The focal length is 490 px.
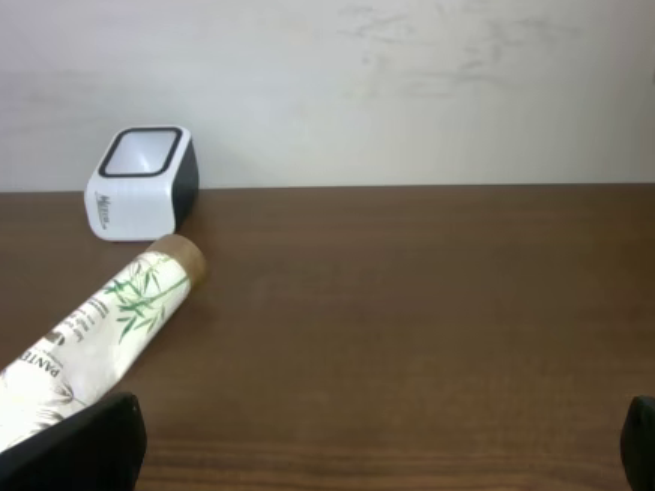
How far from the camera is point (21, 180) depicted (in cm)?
67.7

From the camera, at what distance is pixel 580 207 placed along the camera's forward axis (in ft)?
1.78

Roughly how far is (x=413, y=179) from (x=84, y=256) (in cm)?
38.2

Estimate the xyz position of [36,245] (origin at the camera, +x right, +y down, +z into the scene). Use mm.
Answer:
(-303, 0, 545)

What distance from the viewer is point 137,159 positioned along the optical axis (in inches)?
21.40

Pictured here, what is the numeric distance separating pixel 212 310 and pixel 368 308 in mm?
131

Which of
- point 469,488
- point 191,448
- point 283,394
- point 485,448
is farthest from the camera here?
point 283,394

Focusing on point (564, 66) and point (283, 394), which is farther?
point (564, 66)

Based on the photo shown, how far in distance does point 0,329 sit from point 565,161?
61.4 centimetres

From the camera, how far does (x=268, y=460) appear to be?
0.29 meters

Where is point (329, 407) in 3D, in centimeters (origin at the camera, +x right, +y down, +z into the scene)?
(0.2, 10.5, 31.6)

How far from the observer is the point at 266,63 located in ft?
1.87

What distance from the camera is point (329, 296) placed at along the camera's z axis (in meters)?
0.42

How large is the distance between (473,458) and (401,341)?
0.359ft

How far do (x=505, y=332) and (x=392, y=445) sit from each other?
13.5 cm

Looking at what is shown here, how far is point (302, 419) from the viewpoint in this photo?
1.017 ft

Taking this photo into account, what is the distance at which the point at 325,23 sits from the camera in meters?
0.54

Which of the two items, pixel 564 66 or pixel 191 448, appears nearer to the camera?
pixel 191 448

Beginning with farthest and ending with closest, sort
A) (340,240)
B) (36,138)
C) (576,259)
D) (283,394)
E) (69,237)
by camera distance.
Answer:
(36,138) → (69,237) → (340,240) → (576,259) → (283,394)

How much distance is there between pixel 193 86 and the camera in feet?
1.94

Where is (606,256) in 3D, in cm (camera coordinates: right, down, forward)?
(27.2, 1.0, 44.8)

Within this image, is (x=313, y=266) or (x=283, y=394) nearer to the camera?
(x=283, y=394)

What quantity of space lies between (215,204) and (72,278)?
0.593ft
